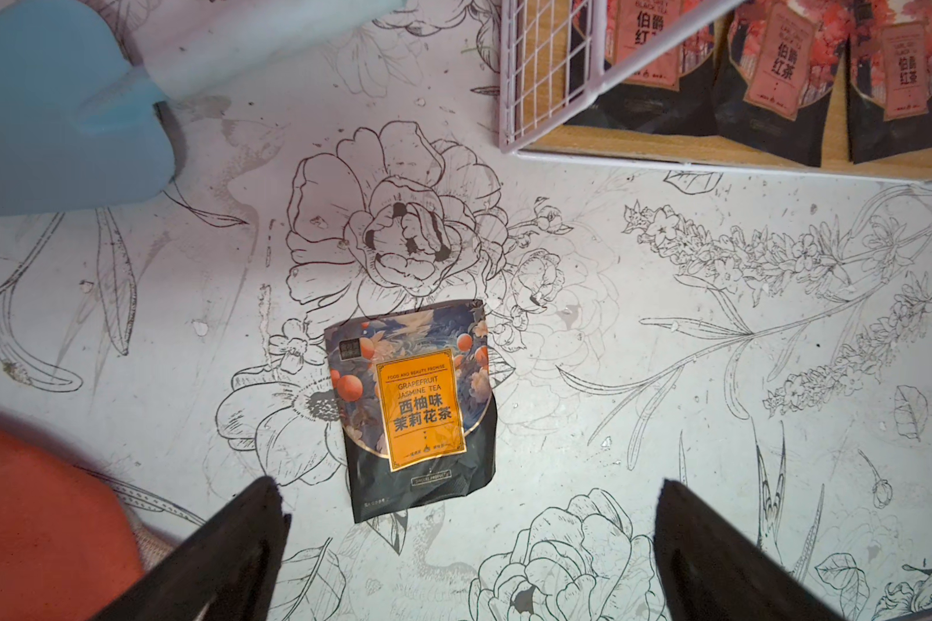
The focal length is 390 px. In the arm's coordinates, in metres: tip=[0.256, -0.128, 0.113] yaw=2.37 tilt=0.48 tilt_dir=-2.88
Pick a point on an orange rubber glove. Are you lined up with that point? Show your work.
Orange rubber glove: pixel (9, 512)
Going straight down, the gripper lands at: (420, 381)
Gap right in the image ~ -0.160 m
Gap up in the image ~ -0.039 m
Image right, in the arm's axes = (cos(yaw), sin(yaw)) = (cos(2.37), sin(2.37)) = (-0.717, 0.697)
Image up, in the arm's axes = (-sin(yaw), cos(yaw)) = (-0.697, -0.717)
Move = gap right * image right + gap up * image up = -0.160 * (-0.717, 0.697) + (-0.039) * (-0.697, -0.717) = (0.142, -0.084) m
Goal = tip + move = (0.256, -0.128) + (0.142, -0.084) = (0.398, -0.212) m
Length of the move = sqrt(0.142**2 + (-0.084)**2) = 0.165 m
Lined up (within 0.02 m)? 0.165 >= 0.02, so no
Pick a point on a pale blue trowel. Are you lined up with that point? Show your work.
Pale blue trowel: pixel (40, 100)
Going straight down, the gripper lands at: (420, 381)
Gap right in the image ~ -0.141 m
Gap up in the image ~ 0.111 m
Image right, in the arm's axes = (cos(yaw), sin(yaw)) = (cos(2.37), sin(2.37)) = (-0.717, 0.697)
Image up, in the arm's axes = (-sin(yaw), cos(yaw)) = (-0.697, -0.717)
Move = gap right * image right + gap up * image up = -0.141 * (-0.717, 0.697) + 0.111 * (-0.697, -0.717) = (0.024, -0.178) m
Goal = tip + move = (0.256, -0.128) + (0.024, -0.178) = (0.280, -0.306) m
Length of the move = sqrt(0.024**2 + (-0.178)**2) = 0.180 m
Lined up (within 0.02 m)? 0.180 >= 0.02, so no
